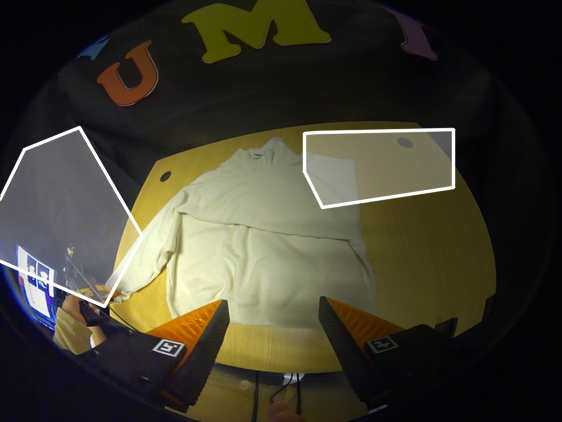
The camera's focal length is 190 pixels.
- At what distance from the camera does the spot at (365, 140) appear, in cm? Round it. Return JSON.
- {"value_cm": 52}
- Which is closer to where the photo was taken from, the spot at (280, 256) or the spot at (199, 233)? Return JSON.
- {"value": "spot at (280, 256)"}
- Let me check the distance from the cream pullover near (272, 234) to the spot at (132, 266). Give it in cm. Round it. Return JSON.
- {"value_cm": 48}
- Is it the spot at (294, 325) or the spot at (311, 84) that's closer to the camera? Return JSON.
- {"value": "spot at (294, 325)"}
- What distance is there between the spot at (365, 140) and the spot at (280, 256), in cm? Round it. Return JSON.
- {"value_cm": 48}
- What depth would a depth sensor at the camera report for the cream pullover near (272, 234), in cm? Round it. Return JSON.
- {"value_cm": 40}
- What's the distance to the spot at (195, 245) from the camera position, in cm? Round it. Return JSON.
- {"value_cm": 43}
